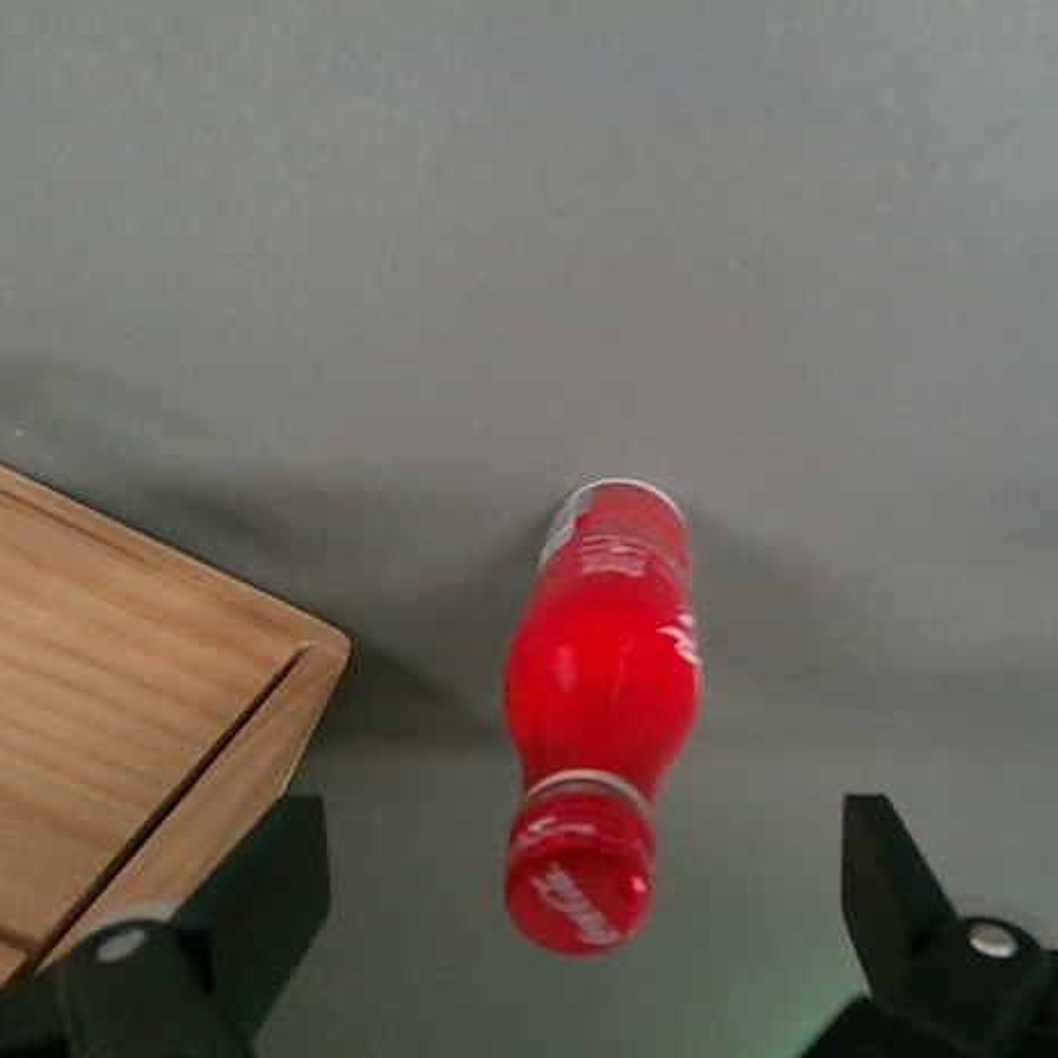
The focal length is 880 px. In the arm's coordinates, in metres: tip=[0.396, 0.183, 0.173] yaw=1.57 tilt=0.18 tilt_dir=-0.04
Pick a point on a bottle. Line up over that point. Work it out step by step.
Bottle: at (602, 682)
Spot straight below the gripper: (590, 669)
Error right in the image: about 0.003 m
Error up in the image: about -0.003 m
Image right, in the arm's axes = (cos(yaw), sin(yaw)) = (cos(1.57), sin(1.57)) = (0.001, 1.000)
Image up, in the arm's axes = (-sin(yaw), cos(yaw)) = (-1.000, 0.001)
Move = error right * image right + error up * image up = 0.003 * (0.001, 1.000) + (-0.003) * (-1.000, 0.001) = (0.003, 0.003) m
Goal = tip + move = (0.396, 0.183) + (0.003, 0.003) = (0.399, 0.186) m
Length of the move = sqrt(0.003^2 + 0.003^2) = 0.004 m
Already lined up (within 0.02 m)? 0.004 < 0.02, so yes
